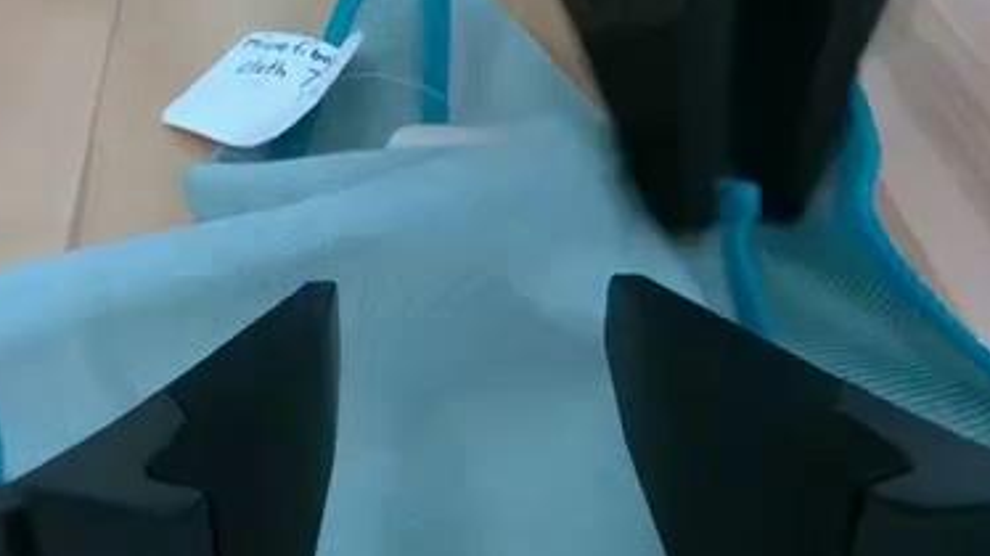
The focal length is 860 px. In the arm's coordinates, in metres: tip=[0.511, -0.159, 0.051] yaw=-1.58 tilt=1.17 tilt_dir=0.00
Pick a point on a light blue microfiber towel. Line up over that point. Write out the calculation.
Light blue microfiber towel: pixel (491, 538)
Spot straight below the gripper: (455, 470)
Error right in the picture ≈ 0.005 m
Error up in the picture ≈ -0.011 m
Picture right, in the arm's axes = (cos(yaw), sin(yaw)) = (cos(-1.58), sin(-1.58)) = (-0.009, -1.000)
Picture up, in the arm's axes = (-sin(yaw), cos(yaw)) = (1.000, -0.009)
Move = error right · picture right + error up · picture up = 0.005 · (-0.009, -1.000) + (-0.011) · (1.000, -0.009) = (-0.011, -0.005) m
Target = tip + move = (0.511, -0.159) + (-0.011, -0.005) = (0.500, -0.164) m
Distance to move = √((-0.011)² + (-0.005)²) = 0.012 m
Lined up to begin with (within 0.02 m)? 0.012 < 0.02, so yes
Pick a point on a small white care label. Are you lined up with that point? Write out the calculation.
Small white care label: pixel (255, 93)
Spot straight below the gripper: (455, 470)
Error right in the picture ≈ -0.042 m
Error up in the picture ≈ 0.092 m
Picture right, in the arm's axes = (cos(yaw), sin(yaw)) = (cos(-1.58), sin(-1.58)) = (-0.009, -1.000)
Picture up, in the arm's axes = (-sin(yaw), cos(yaw)) = (1.000, -0.009)
Move = error right · picture right + error up · picture up = -0.042 · (-0.009, -1.000) + 0.092 · (1.000, -0.009) = (0.092, 0.041) m
Target = tip + move = (0.511, -0.159) + (0.092, 0.041) = (0.603, -0.118) m
Distance to move = √(0.092² + 0.041²) = 0.101 m
Lined up (within 0.02 m)? 0.101 ≥ 0.02, so no
